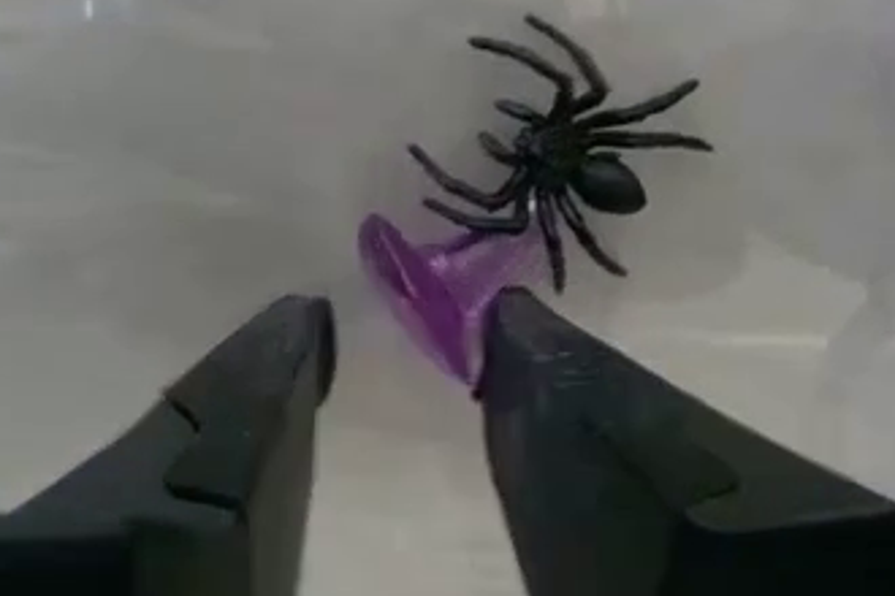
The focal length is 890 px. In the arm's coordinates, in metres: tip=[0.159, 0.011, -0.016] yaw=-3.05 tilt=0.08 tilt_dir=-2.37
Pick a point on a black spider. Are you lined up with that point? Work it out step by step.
Black spider: pixel (560, 155)
Going straight down, the gripper lands at: (418, 335)
Gap right in the picture ≈ 0.014 m
Gap up in the picture ≈ 0.024 m
Picture right, in the arm's axes = (cos(yaw), sin(yaw)) = (cos(-3.05), sin(-3.05)) = (-0.996, -0.091)
Picture up, in the arm's axes = (-sin(yaw), cos(yaw)) = (0.091, -0.996)
Move = gap right × picture right + gap up × picture up = 0.014 × (-0.996, -0.091) + 0.024 × (0.091, -0.996) = (-0.012, -0.025) m
Goal = tip + move = (0.159, 0.011) + (-0.012, -0.025) = (0.147, -0.014) m
Distance to move = √((-0.012)² + (-0.025)²) = 0.028 m
Lined up (within 0.02 m)? 0.028 ≥ 0.02, so no
